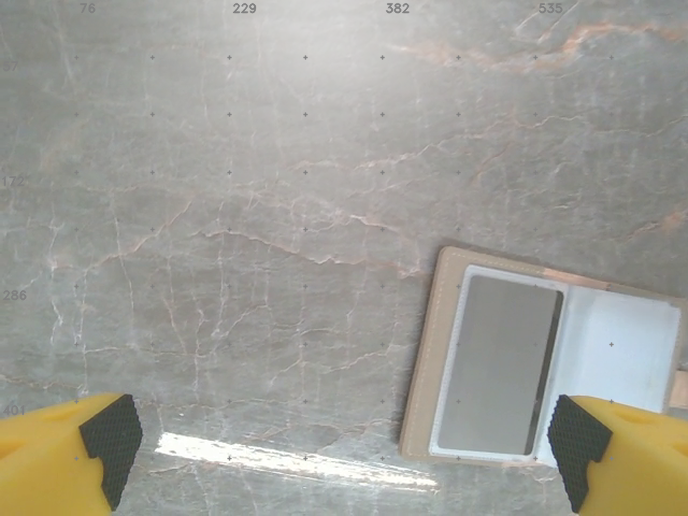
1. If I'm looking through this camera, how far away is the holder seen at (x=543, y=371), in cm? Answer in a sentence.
I'd estimate 22 cm.
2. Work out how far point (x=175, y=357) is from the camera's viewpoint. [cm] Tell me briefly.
Roughly 18 cm from the viewpoint.
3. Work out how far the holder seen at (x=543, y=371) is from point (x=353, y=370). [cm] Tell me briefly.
Close to 10 cm.
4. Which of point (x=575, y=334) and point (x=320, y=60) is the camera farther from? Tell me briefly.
Point (x=575, y=334), by depth.
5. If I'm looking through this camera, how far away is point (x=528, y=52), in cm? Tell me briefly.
21 cm from the camera.
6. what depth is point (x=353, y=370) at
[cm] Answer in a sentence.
It's roughly 20 cm from the lens.
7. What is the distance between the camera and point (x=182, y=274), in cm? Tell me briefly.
Close to 18 cm.
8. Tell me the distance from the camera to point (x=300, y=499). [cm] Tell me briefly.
Around 20 cm.
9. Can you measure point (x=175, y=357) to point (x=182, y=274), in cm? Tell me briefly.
Close to 4 cm.
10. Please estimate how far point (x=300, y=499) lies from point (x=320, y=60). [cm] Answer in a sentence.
My estimate is 20 cm.
